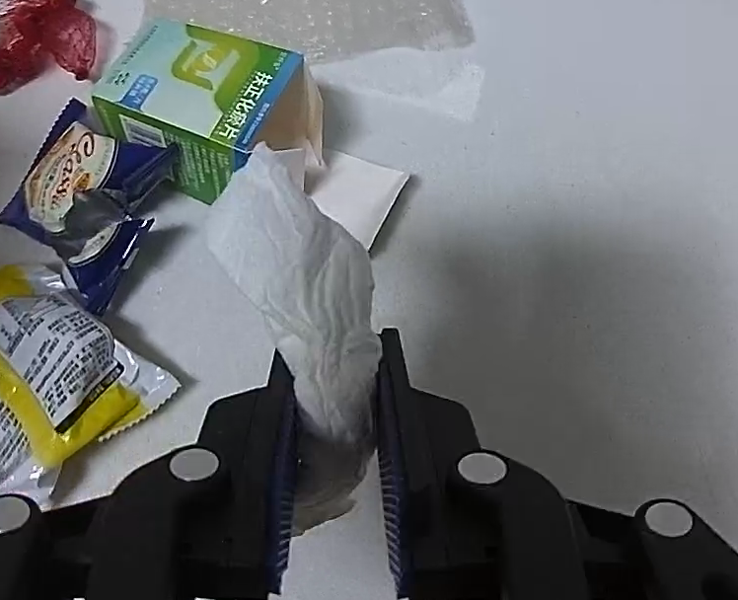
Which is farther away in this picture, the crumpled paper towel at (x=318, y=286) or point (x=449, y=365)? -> Point (x=449, y=365).
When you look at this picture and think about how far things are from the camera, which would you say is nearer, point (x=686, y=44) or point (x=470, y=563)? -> Point (x=470, y=563).
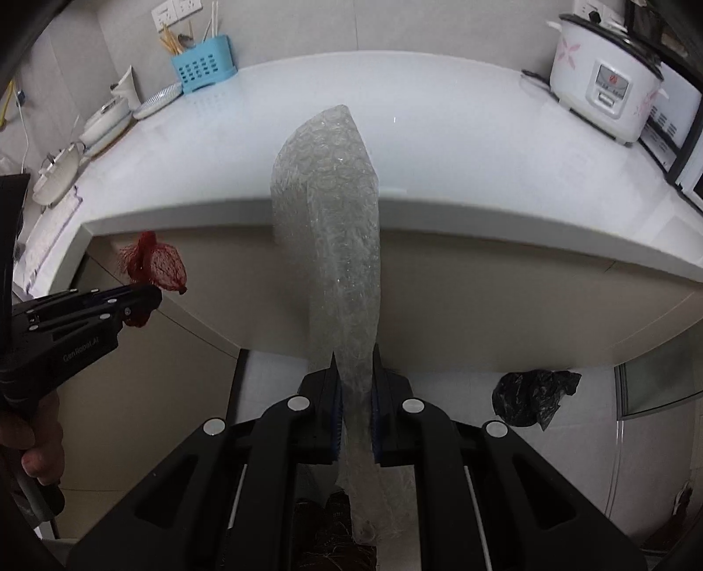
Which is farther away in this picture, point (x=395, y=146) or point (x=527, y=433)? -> Point (x=527, y=433).
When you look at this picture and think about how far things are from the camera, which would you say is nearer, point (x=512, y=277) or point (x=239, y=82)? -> Point (x=512, y=277).
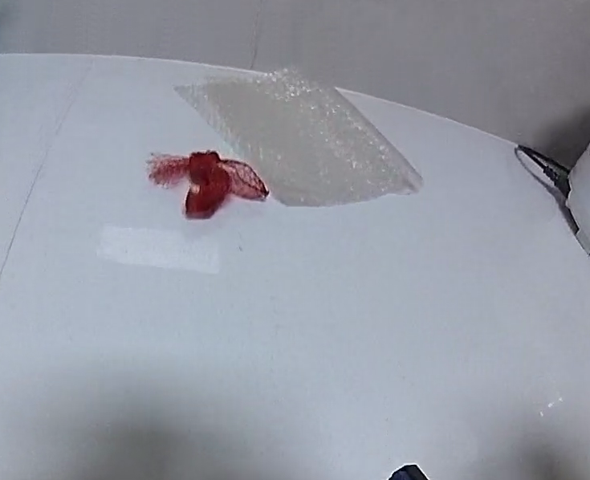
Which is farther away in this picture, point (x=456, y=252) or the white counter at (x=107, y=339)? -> Point (x=456, y=252).
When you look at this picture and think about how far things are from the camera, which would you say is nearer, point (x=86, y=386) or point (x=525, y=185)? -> Point (x=86, y=386).
